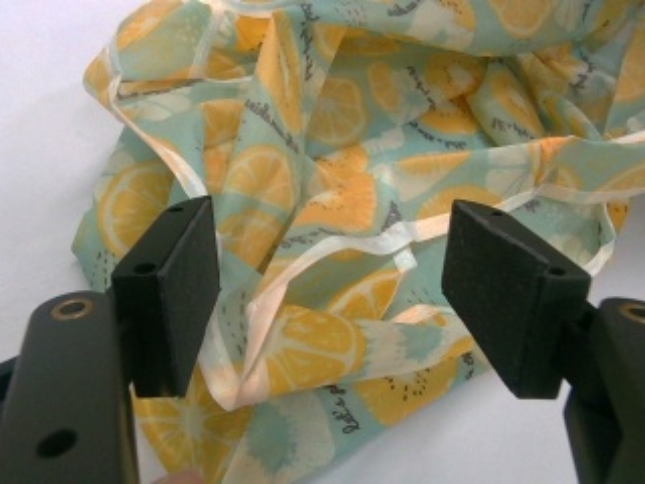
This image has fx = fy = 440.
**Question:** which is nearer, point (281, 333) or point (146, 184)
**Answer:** point (281, 333)

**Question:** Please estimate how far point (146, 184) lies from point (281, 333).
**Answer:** about 75 millimeters

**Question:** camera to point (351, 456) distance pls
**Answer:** about 152 millimeters

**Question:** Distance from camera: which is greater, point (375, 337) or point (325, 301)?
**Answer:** point (325, 301)

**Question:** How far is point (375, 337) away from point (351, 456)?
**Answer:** about 48 millimeters

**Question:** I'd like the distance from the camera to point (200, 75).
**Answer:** about 176 millimeters

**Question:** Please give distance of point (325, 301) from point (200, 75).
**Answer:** about 104 millimeters

